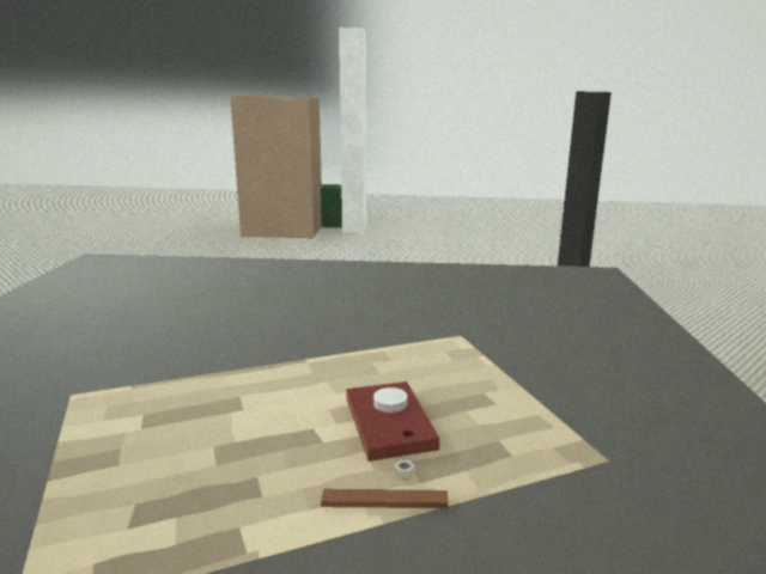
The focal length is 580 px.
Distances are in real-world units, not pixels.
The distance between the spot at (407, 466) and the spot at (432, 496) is 4cm.
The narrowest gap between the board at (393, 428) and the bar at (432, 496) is 4cm.
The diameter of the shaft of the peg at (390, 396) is 3cm.
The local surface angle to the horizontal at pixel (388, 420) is 0 degrees.
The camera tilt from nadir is 71 degrees.
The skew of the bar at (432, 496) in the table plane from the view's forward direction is 87 degrees.
